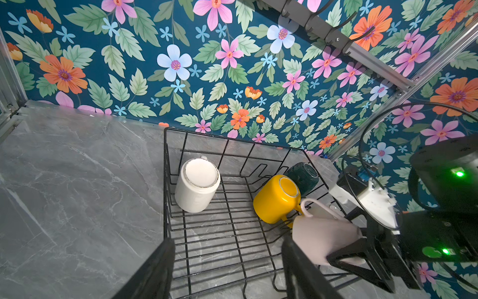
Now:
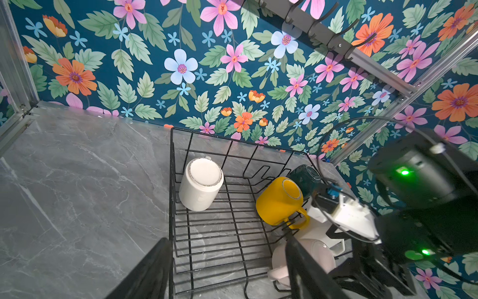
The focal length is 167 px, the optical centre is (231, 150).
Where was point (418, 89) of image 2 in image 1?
[416, 83]
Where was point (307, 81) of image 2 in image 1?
[304, 77]
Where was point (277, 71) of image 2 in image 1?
[273, 67]
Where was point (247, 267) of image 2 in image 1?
[245, 268]
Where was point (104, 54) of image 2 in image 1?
[93, 51]
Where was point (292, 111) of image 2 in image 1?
[289, 107]
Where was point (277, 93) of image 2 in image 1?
[274, 89]
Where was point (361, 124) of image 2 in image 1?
[359, 120]
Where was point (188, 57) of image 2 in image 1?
[182, 52]
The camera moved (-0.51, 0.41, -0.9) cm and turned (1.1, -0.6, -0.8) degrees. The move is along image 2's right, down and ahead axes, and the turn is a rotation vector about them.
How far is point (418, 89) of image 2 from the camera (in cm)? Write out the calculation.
In image 1: (416, 83)
Lens distortion: small
Without the rotation = (416, 83) rotated by (-1.1, 0.6, 0.8) degrees = (419, 89)
Disparity in x = 419 - 418 = 1 px, too small to triangulate
Depth by eye ≈ 64.6 cm
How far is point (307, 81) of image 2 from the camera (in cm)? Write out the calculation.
In image 1: (304, 77)
Lens distortion: small
Without the rotation = (304, 77) rotated by (-1.1, 0.6, 0.8) degrees = (306, 81)
Disparity in x = 306 - 307 = -1 px, too small to triangulate
Depth by eye ≈ 56.6 cm
